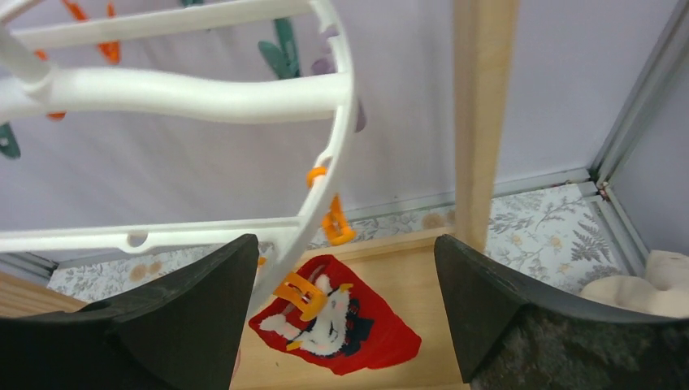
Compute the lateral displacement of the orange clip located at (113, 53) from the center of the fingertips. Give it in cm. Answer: Left 26.5 centimeters.
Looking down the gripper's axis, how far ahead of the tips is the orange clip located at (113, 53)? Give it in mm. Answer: 297 millimeters.
